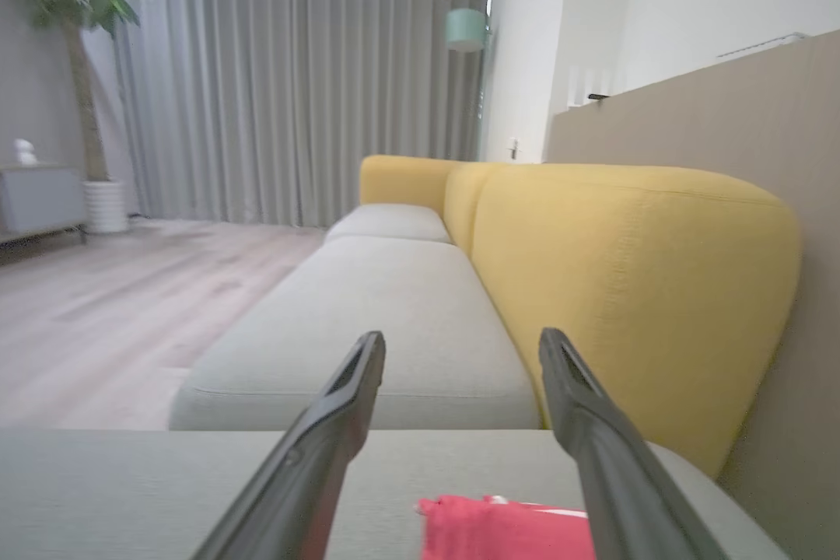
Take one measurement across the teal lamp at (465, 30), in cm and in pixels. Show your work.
Actual span ≈ 28.6 cm
Opposite edges: (446, 30), (486, 30)
Apparent span = 486 − 446 = 40 px
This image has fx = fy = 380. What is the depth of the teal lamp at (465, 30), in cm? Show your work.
Depth = focal length × actual span / apparent span = 380 × 28.6 / 40 = 271.7 cm
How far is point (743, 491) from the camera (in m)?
0.615
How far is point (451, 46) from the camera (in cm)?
278.2
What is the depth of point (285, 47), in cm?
300.9
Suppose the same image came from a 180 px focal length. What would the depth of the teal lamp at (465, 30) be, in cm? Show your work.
Depth = focal length × actual span / apparent span = 180 × 28.6 / 40 = 128.7 cm
